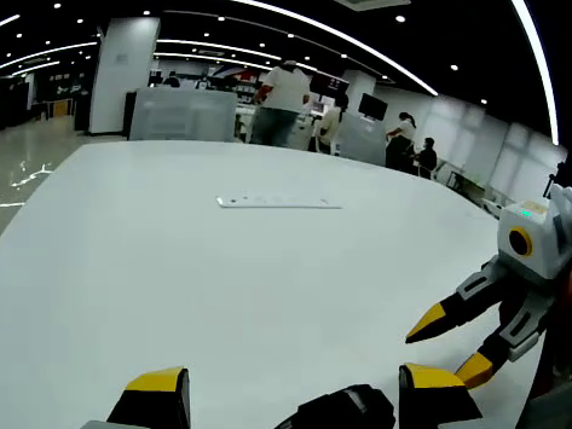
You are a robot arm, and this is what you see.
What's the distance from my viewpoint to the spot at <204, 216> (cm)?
42.6 centimeters
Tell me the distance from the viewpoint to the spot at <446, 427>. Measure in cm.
3.9 centimeters
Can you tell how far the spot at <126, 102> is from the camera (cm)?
382.7 centimeters
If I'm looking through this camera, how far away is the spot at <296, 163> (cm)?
90.0 centimeters
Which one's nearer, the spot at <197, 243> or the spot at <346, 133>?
the spot at <197, 243>
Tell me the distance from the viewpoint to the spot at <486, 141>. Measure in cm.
440.1 centimeters
